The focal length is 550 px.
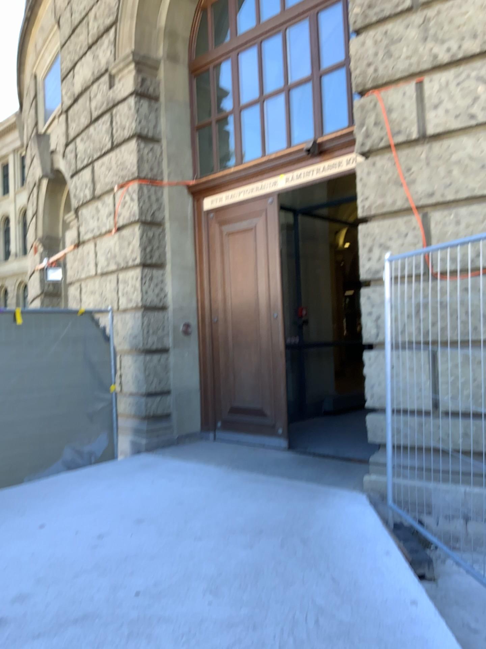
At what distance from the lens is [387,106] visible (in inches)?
167

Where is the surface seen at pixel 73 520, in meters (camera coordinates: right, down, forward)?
(-1.29, 1.49, 4.12)

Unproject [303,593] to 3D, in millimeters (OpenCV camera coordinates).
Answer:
(314, 1422, 2873)

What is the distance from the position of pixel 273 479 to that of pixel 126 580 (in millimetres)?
1953

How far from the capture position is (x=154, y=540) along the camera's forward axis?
3.67m

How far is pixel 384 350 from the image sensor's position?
4.03 meters

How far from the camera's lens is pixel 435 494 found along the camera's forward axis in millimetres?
3900

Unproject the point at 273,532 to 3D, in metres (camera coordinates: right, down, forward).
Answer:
(0.20, 1.41, 3.67)

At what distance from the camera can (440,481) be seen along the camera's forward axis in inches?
154

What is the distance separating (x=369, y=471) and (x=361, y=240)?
73.8 inches

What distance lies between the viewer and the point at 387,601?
9.02 ft

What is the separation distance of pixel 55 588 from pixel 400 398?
2699 millimetres

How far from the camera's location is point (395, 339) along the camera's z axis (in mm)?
4023

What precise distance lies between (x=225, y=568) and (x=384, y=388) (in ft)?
5.68

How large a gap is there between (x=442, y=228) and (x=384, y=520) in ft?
7.07

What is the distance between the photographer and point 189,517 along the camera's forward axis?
4.05m

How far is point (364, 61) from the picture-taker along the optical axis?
4328mm

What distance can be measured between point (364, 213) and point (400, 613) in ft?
9.38
